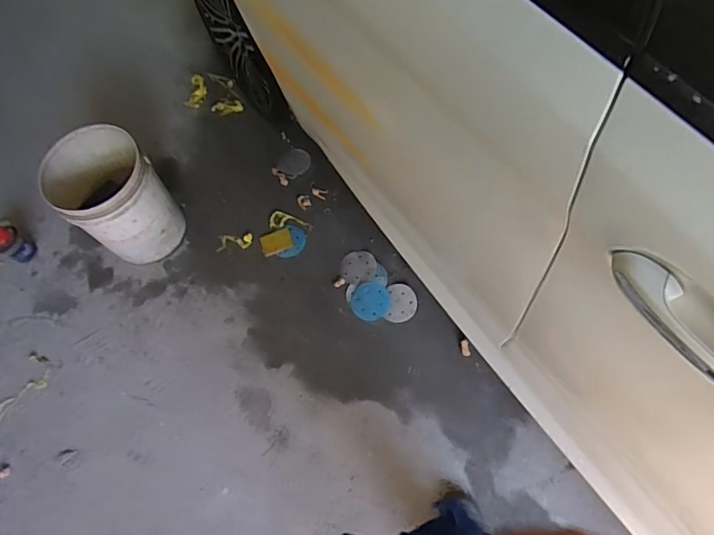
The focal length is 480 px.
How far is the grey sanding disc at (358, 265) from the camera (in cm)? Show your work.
Edge pixels: (339, 267), (377, 267)
True span: about 12.2 cm
Apparent span = 377 - 339 = 38 px
Depth = focal length * true span / apparent span = 480 * 12.2 / 38 = 154.1 cm
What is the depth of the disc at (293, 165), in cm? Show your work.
Edge pixels: (306, 151), (287, 177)
True span: about 12.2 cm
Apparent span = sqrt((306 - 287)^2 + (177 - 151)^2) = 32 px
Depth = focal length * true span / apparent span = 480 * 12.2 / 32 = 183.0 cm
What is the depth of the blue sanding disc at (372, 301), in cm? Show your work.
Edge pixels: (349, 301), (390, 301)
True span: about 12.9 cm
Apparent span = 390 - 349 = 41 px
Depth = focal length * true span / apparent span = 480 * 12.9 / 41 = 151.0 cm
